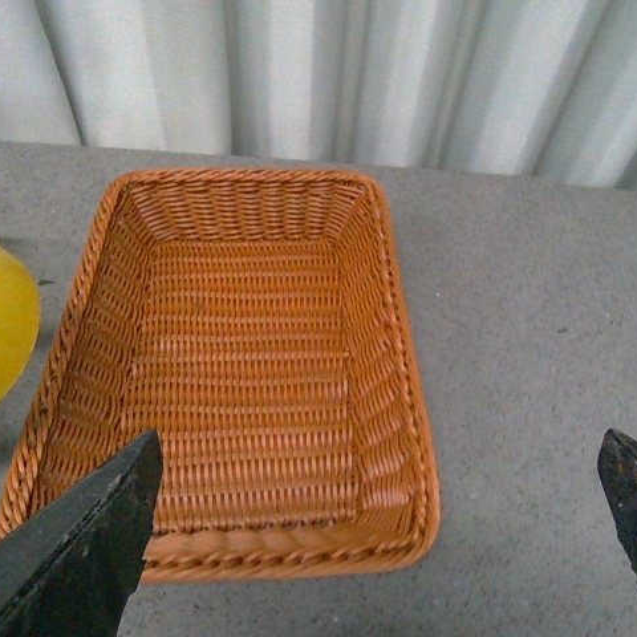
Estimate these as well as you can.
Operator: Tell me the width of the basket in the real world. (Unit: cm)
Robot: Around 23.8 centimetres across.
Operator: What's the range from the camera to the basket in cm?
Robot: The camera is 43.7 centimetres from the basket.
